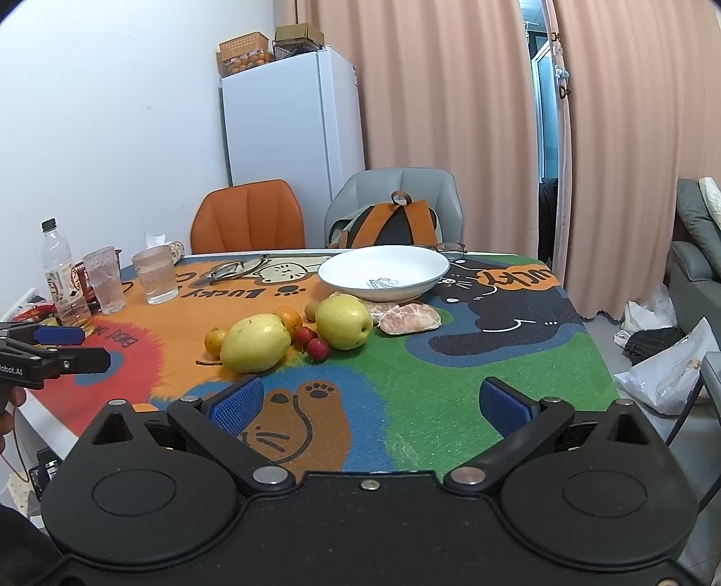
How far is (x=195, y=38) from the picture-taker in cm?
99.0

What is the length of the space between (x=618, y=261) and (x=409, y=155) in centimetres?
131.4

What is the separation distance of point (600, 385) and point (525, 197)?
149.7 cm

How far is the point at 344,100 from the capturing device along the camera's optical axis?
4.241ft

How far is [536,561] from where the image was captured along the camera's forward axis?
1.31 inches

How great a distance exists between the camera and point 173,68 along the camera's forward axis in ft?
3.069

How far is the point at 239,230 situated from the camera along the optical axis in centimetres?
130.7

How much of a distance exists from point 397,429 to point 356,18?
1982mm

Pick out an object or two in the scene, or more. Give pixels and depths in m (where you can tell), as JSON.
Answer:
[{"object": "bottle", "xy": [59, 271]}, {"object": "white bowl", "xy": [383, 273], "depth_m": 0.578}, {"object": "small mandarin", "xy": [215, 339], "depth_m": 0.370}]

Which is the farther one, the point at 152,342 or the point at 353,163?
the point at 353,163

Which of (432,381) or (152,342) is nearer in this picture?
(432,381)

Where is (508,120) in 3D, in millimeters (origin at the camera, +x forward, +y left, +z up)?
(1411, -695, 888)

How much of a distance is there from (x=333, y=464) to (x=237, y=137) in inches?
57.94

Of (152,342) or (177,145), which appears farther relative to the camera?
(177,145)

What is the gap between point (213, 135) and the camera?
1.267m

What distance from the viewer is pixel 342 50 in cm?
144.6

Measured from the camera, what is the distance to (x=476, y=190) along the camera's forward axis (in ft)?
5.271

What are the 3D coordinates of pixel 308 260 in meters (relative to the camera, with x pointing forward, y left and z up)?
(0.715, 0.130, 0.080)
